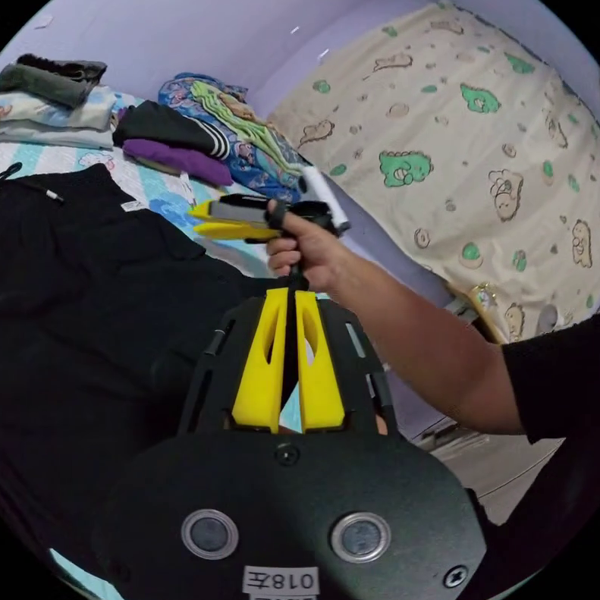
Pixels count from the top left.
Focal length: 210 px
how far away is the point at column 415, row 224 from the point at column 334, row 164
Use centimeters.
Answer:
Just about 65.9 centimeters.
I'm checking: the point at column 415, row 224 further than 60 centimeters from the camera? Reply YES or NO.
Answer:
YES
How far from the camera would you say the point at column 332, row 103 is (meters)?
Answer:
Roughly 1.176 meters.
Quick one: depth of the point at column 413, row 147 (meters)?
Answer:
1.022 meters, roughly.
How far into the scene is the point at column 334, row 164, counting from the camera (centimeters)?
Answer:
It's roughly 124.4 centimeters from the lens.
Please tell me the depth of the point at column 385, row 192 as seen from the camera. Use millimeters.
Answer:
Depth: 1163 millimeters.
